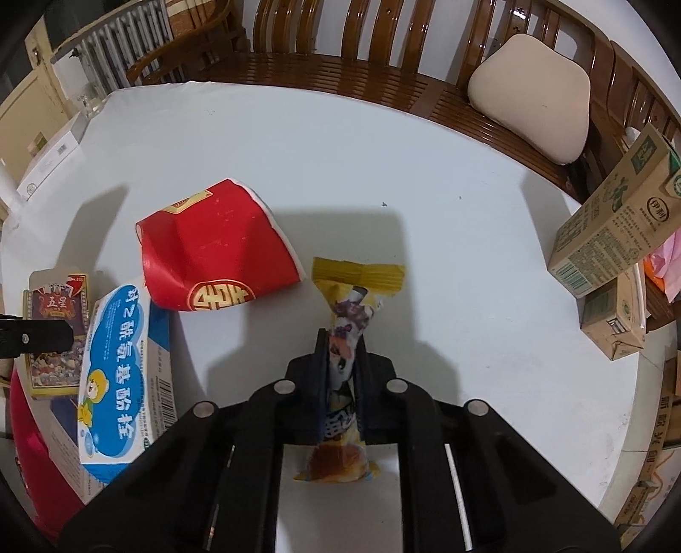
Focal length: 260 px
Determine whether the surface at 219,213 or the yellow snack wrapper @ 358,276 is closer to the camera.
It looks like the yellow snack wrapper @ 358,276 is nearer.
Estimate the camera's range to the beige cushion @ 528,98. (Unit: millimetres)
Roughly 488 mm from the viewpoint.
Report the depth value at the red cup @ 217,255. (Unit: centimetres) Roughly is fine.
Somewhere near 12 cm.
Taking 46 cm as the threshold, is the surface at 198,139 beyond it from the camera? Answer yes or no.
no
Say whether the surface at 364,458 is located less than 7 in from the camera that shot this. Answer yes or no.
yes
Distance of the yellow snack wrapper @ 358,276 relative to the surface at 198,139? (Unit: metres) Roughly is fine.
They're about 0.22 m apart.
